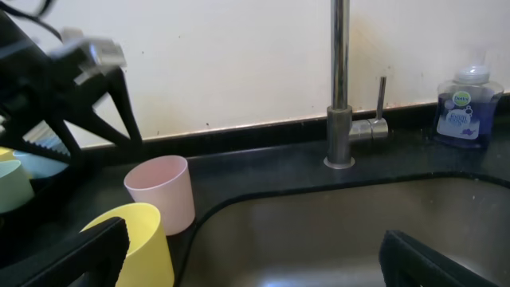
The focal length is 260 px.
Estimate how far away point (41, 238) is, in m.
0.373
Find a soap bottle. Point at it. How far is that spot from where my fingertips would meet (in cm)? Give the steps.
Where the fingertips would meet: at (254, 238), depth ~ 9.7 cm
Soap bottle: at (470, 95), depth ~ 39.7 cm
Ahead = object depth - fingertip depth = 39.7 - 9.7 = 30.0 cm
Right of the fingertips ~ 33.2 cm
Down from the fingertips ~ -11.2 cm
Distance = sqrt(ahead**2 + right**2 + down**2) = sqrt(30.0**2 + 33.2**2 + (-11.2)**2) = 46.1 cm
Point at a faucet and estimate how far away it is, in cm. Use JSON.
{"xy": [347, 131], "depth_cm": 39.4}
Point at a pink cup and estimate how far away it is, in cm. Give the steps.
Pixel: (163, 186)
Edges: (136, 200), (191, 191)
Size in the image = sqrt((191 - 136)**2 + (200 - 191)**2) = 56 px
Actual size ~ 6.7 cm
Distance from the camera = focal length * actual size / size in the image = 260 * 6.7 / 56 = 31.1 cm
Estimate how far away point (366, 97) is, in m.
0.491
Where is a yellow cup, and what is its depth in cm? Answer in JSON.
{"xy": [147, 271], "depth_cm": 22.4}
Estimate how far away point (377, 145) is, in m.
0.471
